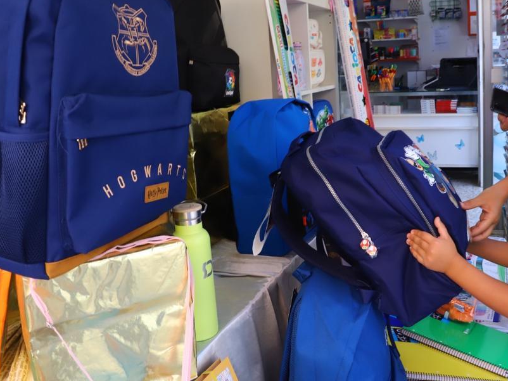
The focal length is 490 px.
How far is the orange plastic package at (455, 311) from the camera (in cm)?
138.6
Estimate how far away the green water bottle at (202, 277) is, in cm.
94.7
